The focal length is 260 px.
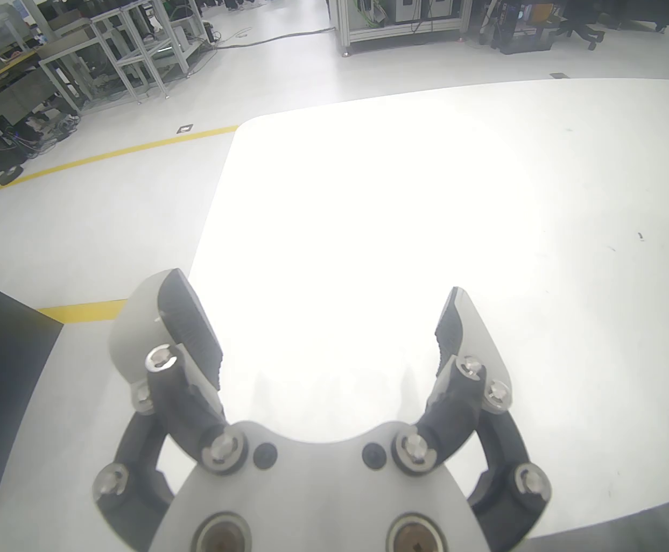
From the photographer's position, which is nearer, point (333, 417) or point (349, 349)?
point (333, 417)

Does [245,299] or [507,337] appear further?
[245,299]

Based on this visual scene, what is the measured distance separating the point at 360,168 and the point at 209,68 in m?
4.205

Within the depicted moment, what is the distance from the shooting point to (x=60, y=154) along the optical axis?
2.528m

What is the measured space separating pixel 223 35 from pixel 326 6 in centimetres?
181.8

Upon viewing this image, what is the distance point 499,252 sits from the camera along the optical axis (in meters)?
0.265

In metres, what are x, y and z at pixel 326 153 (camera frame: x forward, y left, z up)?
(0.407, 0.013, 0.194)

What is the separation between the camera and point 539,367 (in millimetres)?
199

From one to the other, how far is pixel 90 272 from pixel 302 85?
236.4cm

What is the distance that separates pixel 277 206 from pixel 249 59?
3977mm

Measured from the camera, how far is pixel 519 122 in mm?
395

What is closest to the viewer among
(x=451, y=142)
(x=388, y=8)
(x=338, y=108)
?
(x=451, y=142)

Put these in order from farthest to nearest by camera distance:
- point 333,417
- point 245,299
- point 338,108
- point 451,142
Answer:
point 338,108 → point 451,142 → point 245,299 → point 333,417

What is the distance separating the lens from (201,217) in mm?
1543

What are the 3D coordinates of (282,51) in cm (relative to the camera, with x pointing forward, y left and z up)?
(310.8, 64.9, 282.9)

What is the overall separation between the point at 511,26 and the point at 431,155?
312.6cm

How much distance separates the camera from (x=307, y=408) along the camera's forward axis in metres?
0.203

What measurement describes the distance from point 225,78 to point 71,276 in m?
2.773

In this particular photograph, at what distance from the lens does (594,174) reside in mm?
314

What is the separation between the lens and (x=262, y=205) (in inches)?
13.96

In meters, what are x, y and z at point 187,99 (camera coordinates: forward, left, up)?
(2.706, 1.640, 1.964)

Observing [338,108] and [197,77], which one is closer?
[338,108]

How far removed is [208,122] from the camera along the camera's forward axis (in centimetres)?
228.1
